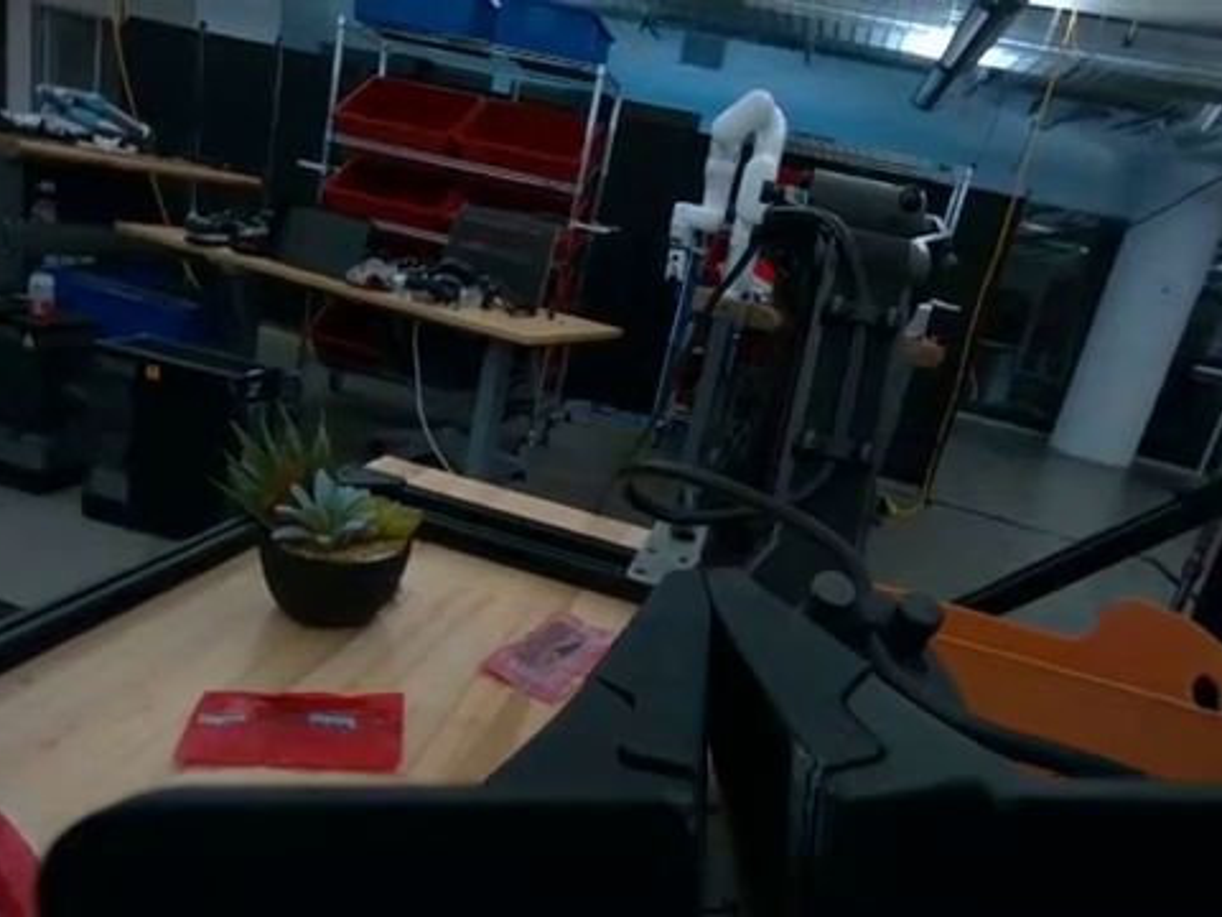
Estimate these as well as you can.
(1) If a grasp were aimed at the exact centre of this view, on which side of the gripper would the plant be, right or left?
[A] right
[B] left
Solution: [B] left
(2) Which side edge of the image is the plant close to, left or right?
[A] left
[B] right
Solution: [A] left
